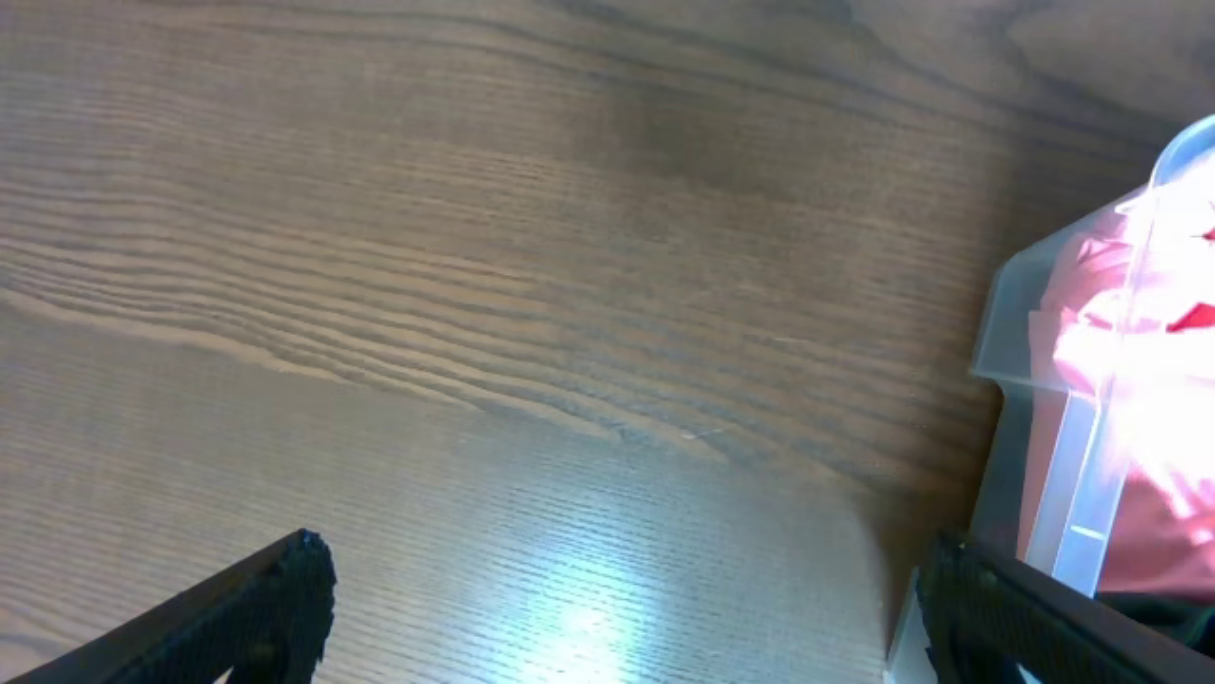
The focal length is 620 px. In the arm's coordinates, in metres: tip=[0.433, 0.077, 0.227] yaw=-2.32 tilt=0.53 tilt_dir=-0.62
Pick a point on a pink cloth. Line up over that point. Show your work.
Pink cloth: pixel (1162, 398)
Where the gripper would land: (643, 435)
Gap right in the image ≈ 0.188 m
Gap up in the image ≈ 0.024 m
Image right, in the arm's axes = (cos(yaw), sin(yaw)) = (cos(-2.32), sin(-2.32)) = (-0.681, -0.732)
Image up, in the arm's axes = (-sin(yaw), cos(yaw)) = (0.732, -0.681)
Move = gap right · image right + gap up · image up = 0.188 · (-0.681, -0.732) + 0.024 · (0.732, -0.681) = (-0.110, -0.154) m
Goal = tip + move = (0.433, 0.077) + (-0.110, -0.154) = (0.323, -0.077) m
Length of the move = √((-0.110)² + (-0.154)²) = 0.189 m
Already lined up (within 0.02 m)? 0.189 ≥ 0.02, so no
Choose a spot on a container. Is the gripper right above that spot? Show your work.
Container: pixel (1052, 477)
Where the gripper would land: (643, 435)
Gap right in the image ≈ 0.137 m
Gap up in the image ≈ -0.001 m
Image right, in the arm's axes = (cos(yaw), sin(yaw)) = (cos(-2.32), sin(-2.32)) = (-0.681, -0.732)
Image up, in the arm's axes = (-sin(yaw), cos(yaw)) = (0.732, -0.681)
Move = gap right · image right + gap up · image up = 0.137 · (-0.681, -0.732) + (-0.001) · (0.732, -0.681) = (-0.094, -0.100) m
Goal = tip + move = (0.433, 0.077) + (-0.094, -0.100) = (0.339, -0.023) m
Length of the move = √((-0.094)² + (-0.100)²) = 0.137 m
Lined up (within 0.02 m)? 0.137 ≥ 0.02, so no
